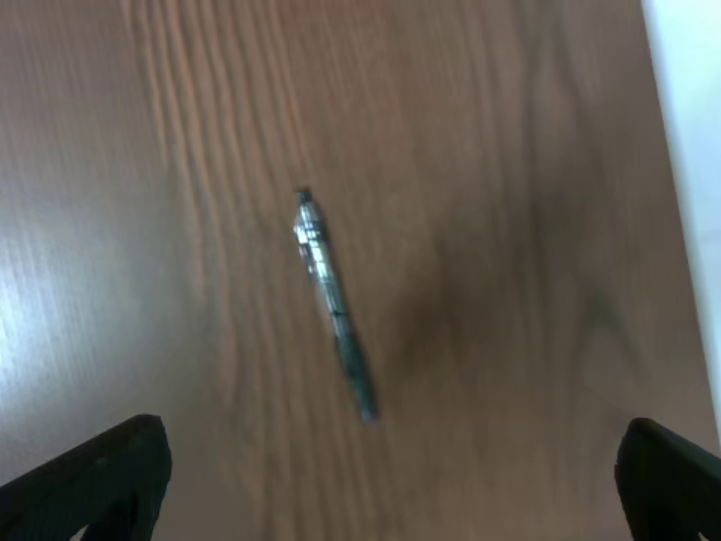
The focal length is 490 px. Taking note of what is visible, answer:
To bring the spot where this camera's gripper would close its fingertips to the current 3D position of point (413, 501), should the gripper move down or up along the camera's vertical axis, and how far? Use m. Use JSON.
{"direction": "down", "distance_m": 0.111}

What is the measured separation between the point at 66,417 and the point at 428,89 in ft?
0.904

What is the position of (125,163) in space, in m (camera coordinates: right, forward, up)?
(-0.124, 0.266, 0.057)

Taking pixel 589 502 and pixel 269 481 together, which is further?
pixel 589 502

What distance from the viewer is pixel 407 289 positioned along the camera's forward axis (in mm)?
302

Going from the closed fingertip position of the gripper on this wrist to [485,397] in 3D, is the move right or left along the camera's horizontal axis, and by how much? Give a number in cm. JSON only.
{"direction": "right", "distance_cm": 7.7}

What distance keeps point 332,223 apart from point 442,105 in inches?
4.06

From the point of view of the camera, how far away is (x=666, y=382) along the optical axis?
34.8cm

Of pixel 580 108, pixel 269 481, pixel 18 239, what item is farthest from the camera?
pixel 580 108

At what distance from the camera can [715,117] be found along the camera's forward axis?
31.9 cm

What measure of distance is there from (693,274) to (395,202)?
0.791ft

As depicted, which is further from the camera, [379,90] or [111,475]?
[379,90]

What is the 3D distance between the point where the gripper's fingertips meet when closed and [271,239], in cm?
20.3

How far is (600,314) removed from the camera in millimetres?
334

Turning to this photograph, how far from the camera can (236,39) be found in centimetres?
27.8

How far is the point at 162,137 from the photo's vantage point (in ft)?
0.885

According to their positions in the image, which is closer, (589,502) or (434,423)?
(434,423)

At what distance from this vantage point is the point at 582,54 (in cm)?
32.9

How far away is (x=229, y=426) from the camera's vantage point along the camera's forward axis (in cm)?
27.9

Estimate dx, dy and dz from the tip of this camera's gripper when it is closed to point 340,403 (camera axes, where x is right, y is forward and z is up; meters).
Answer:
(-0.017, 0.198, -0.046)

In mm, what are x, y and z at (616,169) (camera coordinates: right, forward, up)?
(183, 336, 72)

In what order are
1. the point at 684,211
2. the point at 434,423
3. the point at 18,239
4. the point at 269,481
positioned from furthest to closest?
the point at 684,211, the point at 434,423, the point at 269,481, the point at 18,239

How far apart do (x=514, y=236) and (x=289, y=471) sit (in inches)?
7.97

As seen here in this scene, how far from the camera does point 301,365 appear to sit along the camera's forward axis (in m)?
0.287

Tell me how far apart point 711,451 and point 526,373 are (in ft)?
0.594

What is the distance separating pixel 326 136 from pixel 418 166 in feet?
0.194

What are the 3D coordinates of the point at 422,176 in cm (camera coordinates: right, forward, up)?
(3.9, 30.3, 5.9)
